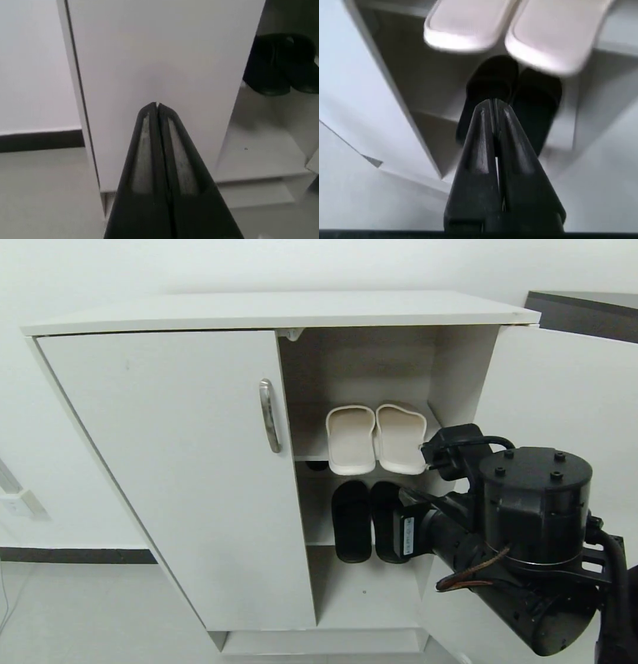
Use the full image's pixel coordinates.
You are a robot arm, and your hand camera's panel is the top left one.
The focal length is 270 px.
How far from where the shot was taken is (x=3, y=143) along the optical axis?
720 millimetres

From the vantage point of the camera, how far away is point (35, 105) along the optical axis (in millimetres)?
670

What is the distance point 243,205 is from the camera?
660 mm

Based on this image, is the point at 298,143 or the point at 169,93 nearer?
the point at 169,93

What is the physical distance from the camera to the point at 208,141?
472 millimetres

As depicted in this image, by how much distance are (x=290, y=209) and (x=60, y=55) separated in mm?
661

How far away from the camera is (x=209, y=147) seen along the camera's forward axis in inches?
19.06

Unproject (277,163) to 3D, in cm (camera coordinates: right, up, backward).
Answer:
(25.7, -9.6, -61.0)

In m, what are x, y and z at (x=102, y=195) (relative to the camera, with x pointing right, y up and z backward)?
(-0.118, -0.157, -0.541)

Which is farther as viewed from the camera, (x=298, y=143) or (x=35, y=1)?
(x=298, y=143)

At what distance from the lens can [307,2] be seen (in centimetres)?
60.0

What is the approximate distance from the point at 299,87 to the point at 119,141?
1.017 feet

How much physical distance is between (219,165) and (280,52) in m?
0.255

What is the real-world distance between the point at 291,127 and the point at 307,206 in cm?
20.3

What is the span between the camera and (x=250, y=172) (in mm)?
589

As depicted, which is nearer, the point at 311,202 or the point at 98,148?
the point at 98,148

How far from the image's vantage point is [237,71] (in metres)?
0.387

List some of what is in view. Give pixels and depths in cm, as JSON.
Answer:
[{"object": "closed door", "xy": [160, 40], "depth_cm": 33.2}]
